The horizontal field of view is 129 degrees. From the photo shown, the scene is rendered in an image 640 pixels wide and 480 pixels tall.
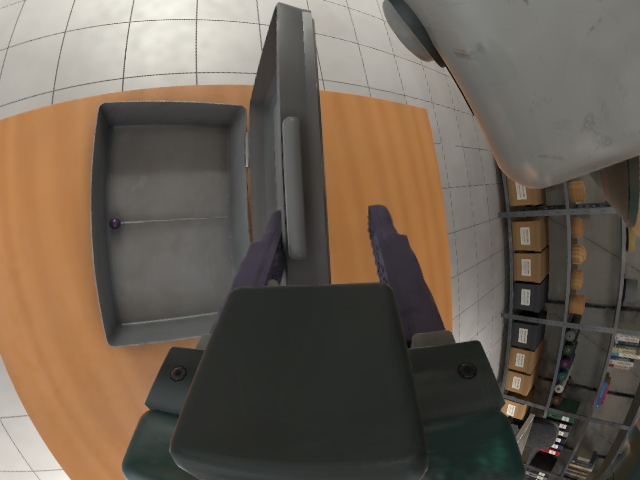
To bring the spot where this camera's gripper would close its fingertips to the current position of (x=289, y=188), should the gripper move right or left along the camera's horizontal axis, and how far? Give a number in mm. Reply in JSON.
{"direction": "left", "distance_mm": 20}

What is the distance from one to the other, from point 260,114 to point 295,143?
19.5 centimetres

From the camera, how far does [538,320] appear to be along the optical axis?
191.8 cm

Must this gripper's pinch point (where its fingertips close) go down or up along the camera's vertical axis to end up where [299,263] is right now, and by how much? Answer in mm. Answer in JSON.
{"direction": "down", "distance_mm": 23}

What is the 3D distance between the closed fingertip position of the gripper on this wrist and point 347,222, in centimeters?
26.2

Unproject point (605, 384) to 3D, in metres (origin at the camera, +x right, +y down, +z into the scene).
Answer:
(2.502, 1.266, 1.328)

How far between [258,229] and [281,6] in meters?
0.213

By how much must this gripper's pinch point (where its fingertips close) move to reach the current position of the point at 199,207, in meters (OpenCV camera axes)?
(-0.148, -0.026, 0.144)

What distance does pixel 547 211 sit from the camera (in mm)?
1758

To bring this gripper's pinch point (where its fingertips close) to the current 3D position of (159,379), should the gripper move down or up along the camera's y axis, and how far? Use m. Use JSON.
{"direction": "down", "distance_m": 0.046}

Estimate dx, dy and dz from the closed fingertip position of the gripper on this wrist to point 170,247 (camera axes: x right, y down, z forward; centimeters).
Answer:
(-17.7, 2.0, 12.6)

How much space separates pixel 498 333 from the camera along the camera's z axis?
2259mm

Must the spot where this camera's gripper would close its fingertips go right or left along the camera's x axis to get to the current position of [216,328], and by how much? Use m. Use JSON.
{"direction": "left", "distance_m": 0.023}

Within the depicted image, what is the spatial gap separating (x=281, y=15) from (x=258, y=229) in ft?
0.682

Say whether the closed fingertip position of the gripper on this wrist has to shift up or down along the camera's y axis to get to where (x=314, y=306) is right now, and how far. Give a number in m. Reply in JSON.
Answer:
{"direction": "down", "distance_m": 0.023}

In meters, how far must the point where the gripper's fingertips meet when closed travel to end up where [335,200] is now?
0.252

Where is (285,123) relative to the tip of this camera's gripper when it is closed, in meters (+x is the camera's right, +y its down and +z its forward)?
(-0.022, -0.044, -0.040)

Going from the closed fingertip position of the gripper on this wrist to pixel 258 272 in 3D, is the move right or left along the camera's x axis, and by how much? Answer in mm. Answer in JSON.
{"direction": "left", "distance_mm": 30}

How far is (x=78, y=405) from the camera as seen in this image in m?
0.220

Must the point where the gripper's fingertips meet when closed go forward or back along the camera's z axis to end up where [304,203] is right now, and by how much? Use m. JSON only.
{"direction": "back", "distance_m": 0.030}
